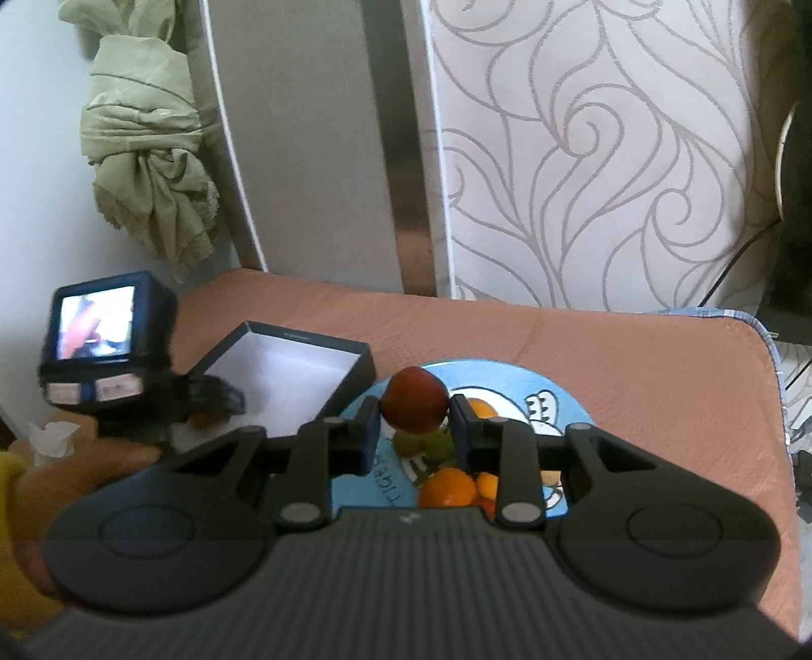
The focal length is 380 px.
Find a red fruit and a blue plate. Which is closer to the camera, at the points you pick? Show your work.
Red fruit: pixel (415, 397), depth ~ 12.9 cm
Blue plate: pixel (517, 393), depth ~ 30.7 cm
Depths: 12.9 < 30.7
Closer to the camera: red fruit
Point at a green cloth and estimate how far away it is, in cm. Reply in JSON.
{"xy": [142, 134], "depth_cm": 43.6}
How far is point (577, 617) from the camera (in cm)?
3.2
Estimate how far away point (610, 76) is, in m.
0.337
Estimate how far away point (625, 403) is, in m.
0.297
